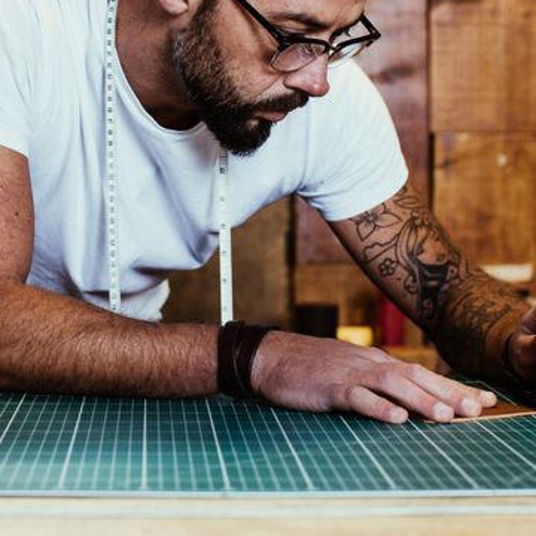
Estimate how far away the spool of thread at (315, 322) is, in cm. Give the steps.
Endpoints: (291, 320), (339, 320)
Physical size ≈ 13.5 cm
Size in the image = 339 − 291 = 48 px
Focal length ≈ 1040 px
Depth = focal length × physical size / size in the image = 1040 × 13.5 / 48 = 292.5 cm
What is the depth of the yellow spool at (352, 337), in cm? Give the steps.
Endpoints: (336, 334), (374, 337)
Physical size ≈ 11.3 cm
Size in the image = √((374 − 336)² + (337 − 334)²) = 38 px
Depth = focal length × physical size / size in the image = 1040 × 11.3 / 38 = 309.3 cm
